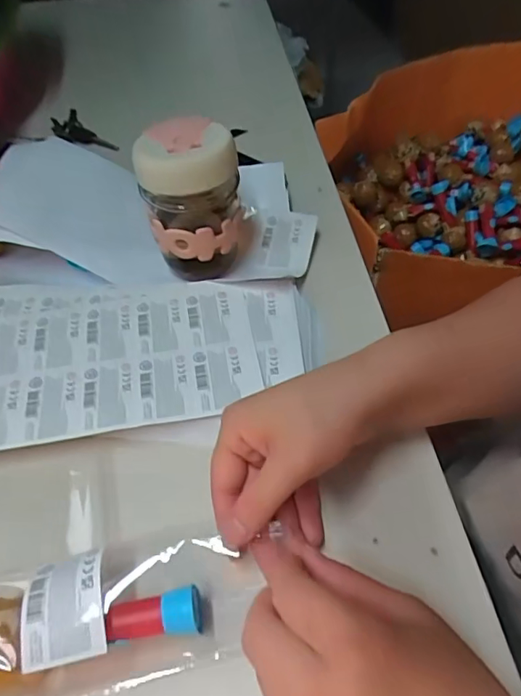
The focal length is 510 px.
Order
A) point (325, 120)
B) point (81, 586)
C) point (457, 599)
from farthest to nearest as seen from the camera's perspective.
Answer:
point (325, 120) > point (457, 599) > point (81, 586)

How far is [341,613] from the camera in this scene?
0.207 metres

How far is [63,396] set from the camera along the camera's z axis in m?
0.367

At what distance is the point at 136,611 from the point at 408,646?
143 mm

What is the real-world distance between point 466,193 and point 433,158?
88 mm

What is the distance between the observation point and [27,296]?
43.0 centimetres

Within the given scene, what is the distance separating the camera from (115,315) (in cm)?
41.5

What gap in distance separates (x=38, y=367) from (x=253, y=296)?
17.5 cm

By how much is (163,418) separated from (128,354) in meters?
0.066

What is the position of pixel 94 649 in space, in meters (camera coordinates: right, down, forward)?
(-0.082, 0.148, 0.252)

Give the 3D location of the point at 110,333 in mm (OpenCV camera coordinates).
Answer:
(-118, -11, 404)

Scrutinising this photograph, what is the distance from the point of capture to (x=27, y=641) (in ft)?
0.813

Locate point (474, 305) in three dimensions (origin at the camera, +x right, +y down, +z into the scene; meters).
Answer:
(0.151, -0.030, 0.361)

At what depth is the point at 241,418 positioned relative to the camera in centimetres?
30.3

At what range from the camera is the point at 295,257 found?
466 mm

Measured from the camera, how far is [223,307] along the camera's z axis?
16.42 inches

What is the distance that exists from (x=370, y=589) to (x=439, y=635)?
1.44 inches

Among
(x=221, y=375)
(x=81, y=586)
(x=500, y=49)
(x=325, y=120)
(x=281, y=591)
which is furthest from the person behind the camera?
(x=500, y=49)

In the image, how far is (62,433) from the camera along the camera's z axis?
13.69 inches

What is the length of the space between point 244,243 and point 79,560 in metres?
0.313

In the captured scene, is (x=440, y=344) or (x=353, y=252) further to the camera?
(x=353, y=252)

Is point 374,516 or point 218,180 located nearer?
point 374,516
